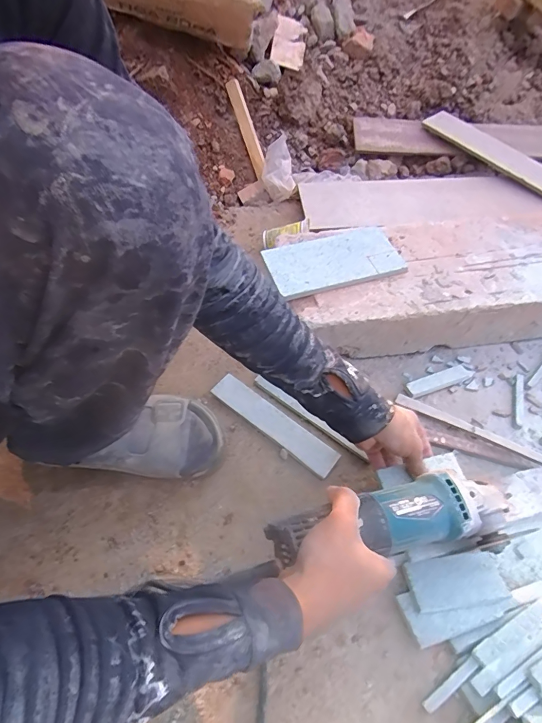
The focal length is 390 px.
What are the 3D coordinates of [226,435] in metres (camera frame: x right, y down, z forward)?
(-0.061, 0.102, 0.531)

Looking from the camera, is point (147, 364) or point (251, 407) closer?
point (147, 364)

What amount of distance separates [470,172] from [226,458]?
0.898 metres

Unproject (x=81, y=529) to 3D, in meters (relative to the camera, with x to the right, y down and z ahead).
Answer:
(-0.226, 0.199, 0.459)

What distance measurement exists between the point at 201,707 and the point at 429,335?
528 mm

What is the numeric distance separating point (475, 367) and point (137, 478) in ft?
1.711

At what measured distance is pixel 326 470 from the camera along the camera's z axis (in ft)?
1.647

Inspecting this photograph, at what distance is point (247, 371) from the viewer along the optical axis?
59.3 centimetres

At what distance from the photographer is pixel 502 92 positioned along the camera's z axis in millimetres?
1029

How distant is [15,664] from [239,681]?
0.267 m

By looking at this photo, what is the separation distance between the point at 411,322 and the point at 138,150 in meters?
0.466

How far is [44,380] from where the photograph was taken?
22.1 cm

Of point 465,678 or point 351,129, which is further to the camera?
point 351,129

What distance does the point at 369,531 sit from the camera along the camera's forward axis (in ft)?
1.128

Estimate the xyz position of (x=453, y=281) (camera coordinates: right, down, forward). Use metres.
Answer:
(0.272, -0.119, 0.575)

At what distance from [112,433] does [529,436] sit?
0.549 metres

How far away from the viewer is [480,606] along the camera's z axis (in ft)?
1.328

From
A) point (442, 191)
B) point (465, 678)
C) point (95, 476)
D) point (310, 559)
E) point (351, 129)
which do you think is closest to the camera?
point (310, 559)

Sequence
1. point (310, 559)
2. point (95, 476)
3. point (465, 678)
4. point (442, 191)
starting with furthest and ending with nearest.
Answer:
point (442, 191) → point (95, 476) → point (465, 678) → point (310, 559)

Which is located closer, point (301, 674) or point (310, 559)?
point (310, 559)

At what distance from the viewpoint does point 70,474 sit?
1.662ft

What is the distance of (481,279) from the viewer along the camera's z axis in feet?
1.903

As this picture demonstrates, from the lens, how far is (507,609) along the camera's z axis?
0.410 meters
